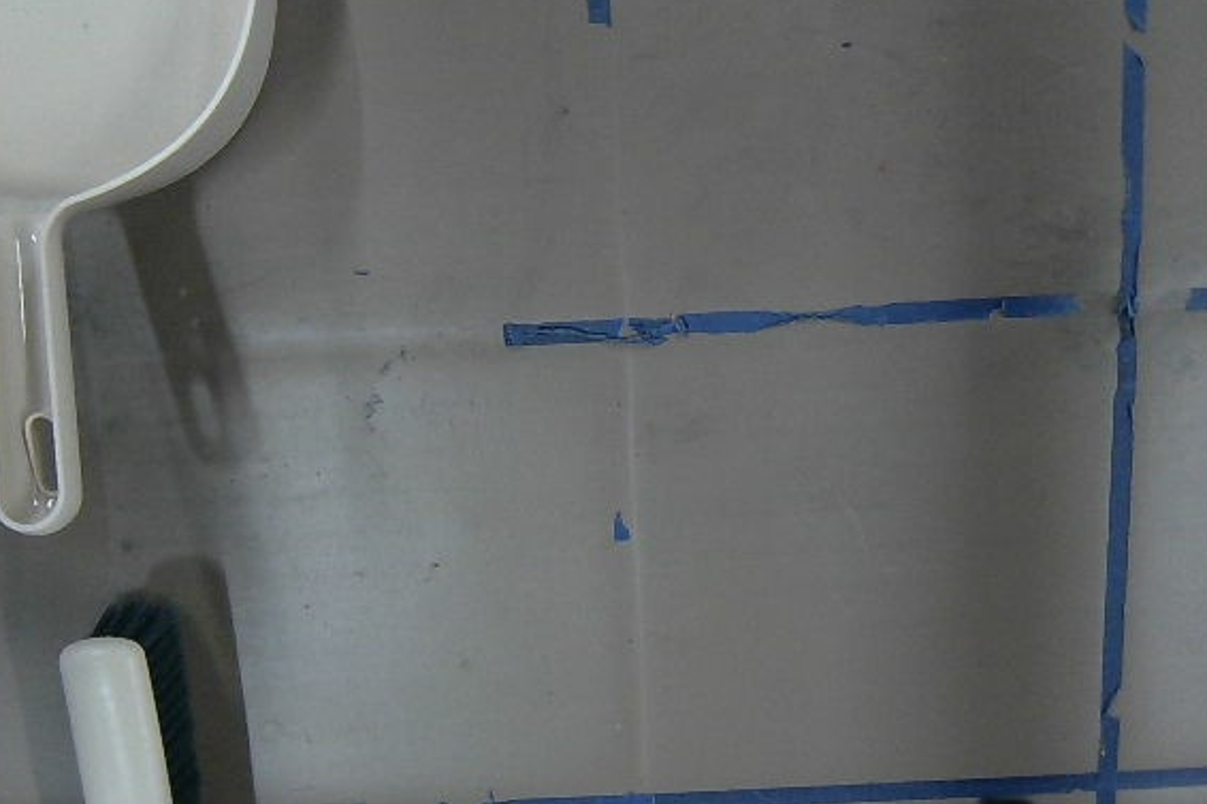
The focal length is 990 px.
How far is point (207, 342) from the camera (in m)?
0.47
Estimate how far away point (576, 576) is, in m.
0.48
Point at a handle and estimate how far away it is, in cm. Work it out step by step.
Pixel: (26, 344)
Endpoints: (14, 219), (39, 534)
Size in pixels = √((39 − 14)² + (534 − 219)²) = 316 px
Real size ≈ 12.6 cm
Depth = focal length × real size / size in pixels = 990 × 12.6 / 316 = 39.5 cm
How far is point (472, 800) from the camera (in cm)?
50.2
